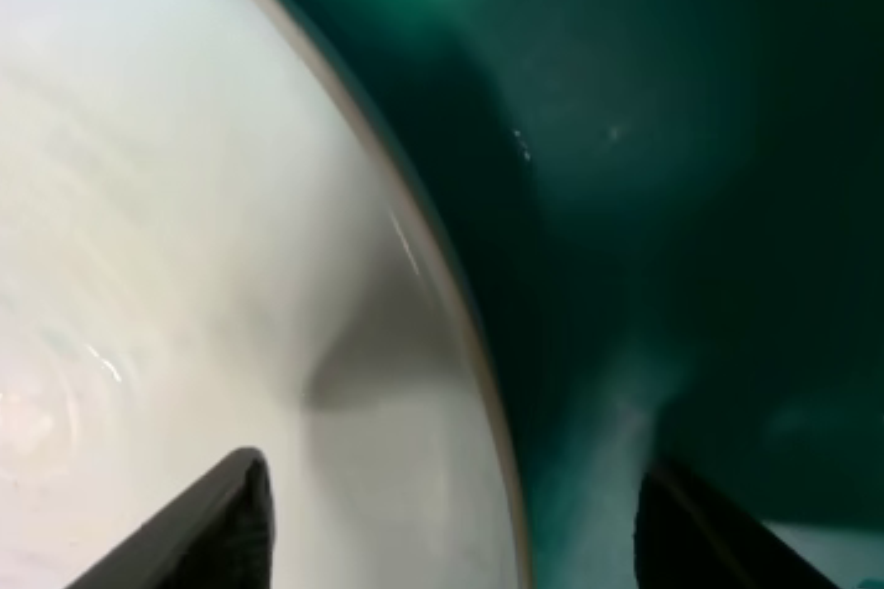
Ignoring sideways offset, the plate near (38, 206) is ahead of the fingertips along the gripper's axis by 3.2 centimetres.
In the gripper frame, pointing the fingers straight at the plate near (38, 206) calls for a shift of 5.9 centimetres to the left and 2.3 centimetres up.
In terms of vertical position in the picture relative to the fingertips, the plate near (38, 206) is further up.
